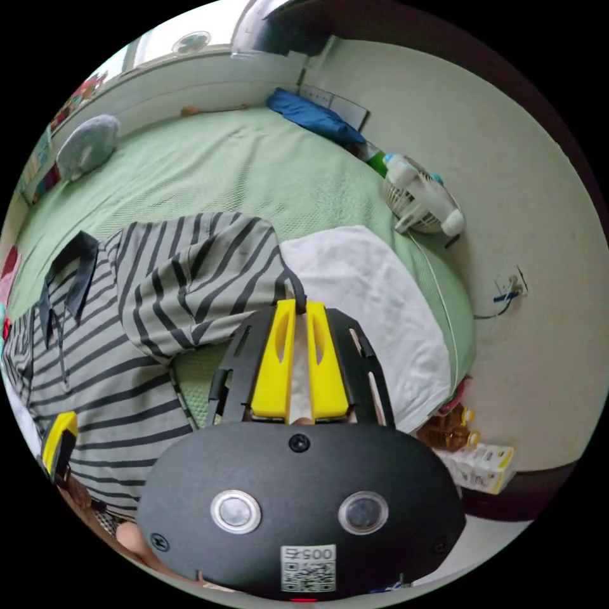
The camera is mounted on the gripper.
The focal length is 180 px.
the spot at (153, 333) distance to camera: 17 centimeters
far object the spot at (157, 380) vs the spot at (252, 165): the spot at (252, 165)
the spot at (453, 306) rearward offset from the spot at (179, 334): 18 centimeters
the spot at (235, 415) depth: 6 centimeters
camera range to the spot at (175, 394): 16 centimeters
